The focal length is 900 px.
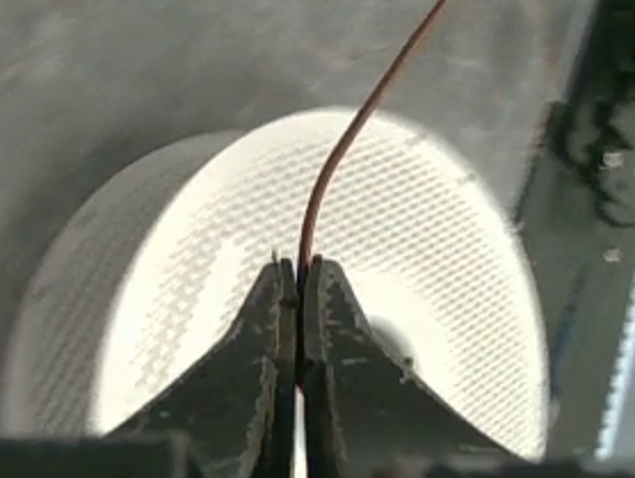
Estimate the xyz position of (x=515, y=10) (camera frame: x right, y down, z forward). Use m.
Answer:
(0.108, -0.125, 0.481)

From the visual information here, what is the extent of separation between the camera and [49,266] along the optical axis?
0.995ft

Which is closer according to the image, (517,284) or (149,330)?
(149,330)

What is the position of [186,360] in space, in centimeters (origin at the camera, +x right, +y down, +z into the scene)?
(-3.8, 3.4, 26.1)

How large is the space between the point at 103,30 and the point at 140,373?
0.445 ft

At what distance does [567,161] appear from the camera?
494mm

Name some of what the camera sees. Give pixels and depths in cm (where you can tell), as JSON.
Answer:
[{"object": "wire", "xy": [416, 42]}, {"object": "spool", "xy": [451, 245], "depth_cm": 33.8}]

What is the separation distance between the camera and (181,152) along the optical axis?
33.9 cm

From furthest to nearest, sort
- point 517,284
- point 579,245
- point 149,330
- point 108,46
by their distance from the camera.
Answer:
point 579,245 > point 517,284 > point 108,46 > point 149,330

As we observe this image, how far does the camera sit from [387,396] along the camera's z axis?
0.092 metres

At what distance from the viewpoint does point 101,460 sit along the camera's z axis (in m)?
0.035

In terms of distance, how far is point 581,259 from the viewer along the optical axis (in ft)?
1.642

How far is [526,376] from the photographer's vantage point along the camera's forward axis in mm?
363

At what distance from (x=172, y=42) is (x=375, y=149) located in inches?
3.61

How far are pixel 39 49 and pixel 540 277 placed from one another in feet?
0.945

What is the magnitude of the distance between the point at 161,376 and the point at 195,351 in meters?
0.013

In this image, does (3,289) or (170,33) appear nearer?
(3,289)

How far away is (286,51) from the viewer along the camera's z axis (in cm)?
37.6
